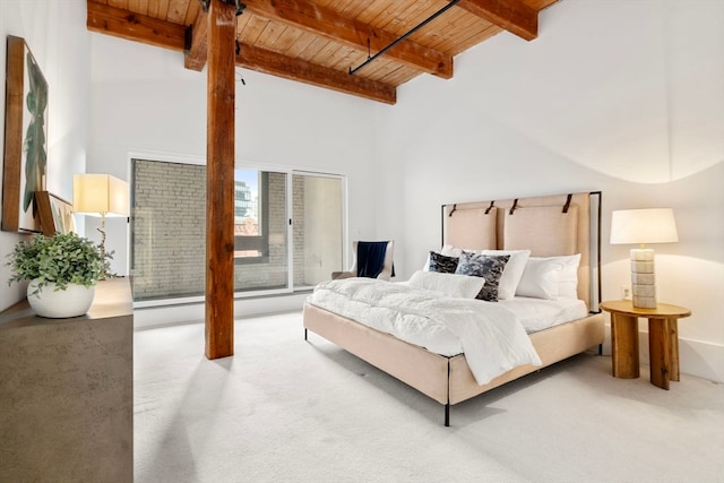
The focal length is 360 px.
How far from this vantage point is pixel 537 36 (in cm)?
379

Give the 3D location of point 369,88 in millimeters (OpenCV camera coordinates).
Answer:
(114, -2369, 5555)

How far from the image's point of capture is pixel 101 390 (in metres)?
1.23

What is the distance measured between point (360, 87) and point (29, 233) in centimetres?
468

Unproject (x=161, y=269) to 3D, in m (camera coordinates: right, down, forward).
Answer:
(-2.54, 0.36, 4.53)

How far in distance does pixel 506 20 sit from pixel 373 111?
2921mm

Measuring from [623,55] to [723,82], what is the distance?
0.78m

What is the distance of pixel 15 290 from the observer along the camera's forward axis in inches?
60.1

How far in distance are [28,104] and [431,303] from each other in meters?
2.44

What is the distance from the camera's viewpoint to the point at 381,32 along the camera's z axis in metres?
4.27

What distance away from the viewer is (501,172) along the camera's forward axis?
419cm

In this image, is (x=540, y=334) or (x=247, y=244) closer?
(x=540, y=334)

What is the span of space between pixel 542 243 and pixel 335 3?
10.8ft

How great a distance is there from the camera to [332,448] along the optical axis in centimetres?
188

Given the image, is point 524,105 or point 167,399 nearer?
point 167,399

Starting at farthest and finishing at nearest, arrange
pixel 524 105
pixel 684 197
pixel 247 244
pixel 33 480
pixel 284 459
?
1. pixel 247 244
2. pixel 524 105
3. pixel 684 197
4. pixel 284 459
5. pixel 33 480

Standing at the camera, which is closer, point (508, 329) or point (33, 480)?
point (33, 480)

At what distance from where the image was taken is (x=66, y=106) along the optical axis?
2.66 m

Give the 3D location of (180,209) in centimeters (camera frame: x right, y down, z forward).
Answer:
(-236, -41, 466)

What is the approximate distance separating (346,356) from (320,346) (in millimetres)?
397

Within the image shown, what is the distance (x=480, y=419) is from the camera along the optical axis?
2170 mm

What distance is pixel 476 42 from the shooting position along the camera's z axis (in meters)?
4.41

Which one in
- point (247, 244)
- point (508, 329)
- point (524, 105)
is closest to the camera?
point (508, 329)
